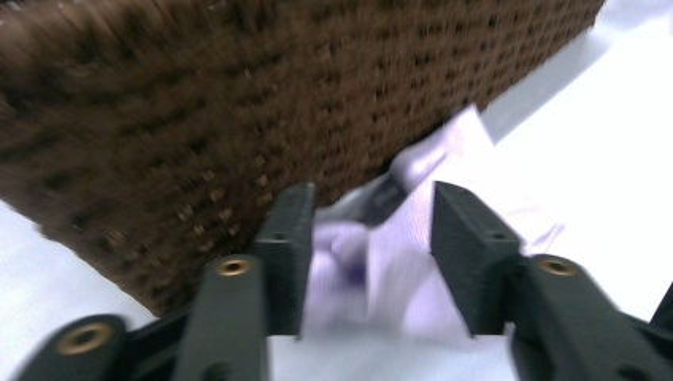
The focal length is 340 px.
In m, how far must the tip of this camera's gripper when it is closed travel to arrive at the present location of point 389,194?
0.080

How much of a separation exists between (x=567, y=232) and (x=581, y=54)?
0.182m

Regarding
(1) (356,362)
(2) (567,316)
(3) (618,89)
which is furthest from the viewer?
(3) (618,89)

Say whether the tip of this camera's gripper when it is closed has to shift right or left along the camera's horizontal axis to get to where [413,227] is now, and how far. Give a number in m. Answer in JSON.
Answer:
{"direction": "right", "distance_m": 0.019}

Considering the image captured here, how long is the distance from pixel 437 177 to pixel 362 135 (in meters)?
0.044

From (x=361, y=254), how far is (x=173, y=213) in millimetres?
71

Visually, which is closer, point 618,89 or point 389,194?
point 389,194

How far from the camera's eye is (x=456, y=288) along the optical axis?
85 millimetres

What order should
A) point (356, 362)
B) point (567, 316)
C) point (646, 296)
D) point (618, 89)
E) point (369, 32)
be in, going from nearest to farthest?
1. point (567, 316)
2. point (369, 32)
3. point (356, 362)
4. point (646, 296)
5. point (618, 89)

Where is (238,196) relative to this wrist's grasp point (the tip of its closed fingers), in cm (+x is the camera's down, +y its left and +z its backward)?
(-0.4, 4.5, -1.1)

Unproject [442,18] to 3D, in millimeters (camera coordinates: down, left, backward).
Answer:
(-68, -42, -136)

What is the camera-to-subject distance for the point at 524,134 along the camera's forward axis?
0.231 meters

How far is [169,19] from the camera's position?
7.1 centimetres

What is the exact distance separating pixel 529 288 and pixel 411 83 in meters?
0.109

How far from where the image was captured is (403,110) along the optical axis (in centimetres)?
16.3

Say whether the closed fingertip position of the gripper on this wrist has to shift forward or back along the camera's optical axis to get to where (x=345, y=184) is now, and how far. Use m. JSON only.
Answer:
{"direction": "forward", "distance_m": 0.062}

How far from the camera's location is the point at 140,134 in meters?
0.083

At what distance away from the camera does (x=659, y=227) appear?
19.1cm

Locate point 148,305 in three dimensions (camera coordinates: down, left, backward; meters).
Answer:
(0.045, 0.072, -0.131)

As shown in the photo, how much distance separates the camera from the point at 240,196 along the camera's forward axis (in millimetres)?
124

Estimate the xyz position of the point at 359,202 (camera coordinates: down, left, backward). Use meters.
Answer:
(0.007, -0.013, -0.186)

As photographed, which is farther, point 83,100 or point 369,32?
point 369,32

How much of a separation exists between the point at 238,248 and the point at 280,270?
0.220ft

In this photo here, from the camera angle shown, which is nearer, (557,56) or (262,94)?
(262,94)

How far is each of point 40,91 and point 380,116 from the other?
0.386 feet

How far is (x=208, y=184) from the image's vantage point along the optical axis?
0.360 ft

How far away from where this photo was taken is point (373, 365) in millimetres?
145
